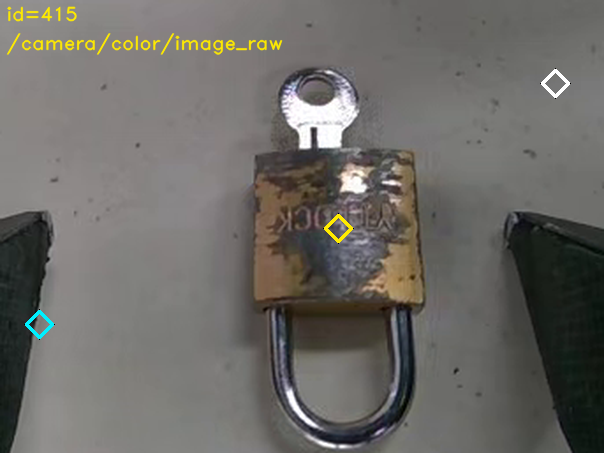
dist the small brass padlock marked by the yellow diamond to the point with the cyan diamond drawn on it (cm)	4.8
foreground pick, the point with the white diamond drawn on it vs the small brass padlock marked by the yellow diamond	small brass padlock marked by the yellow diamond
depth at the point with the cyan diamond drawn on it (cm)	10.3
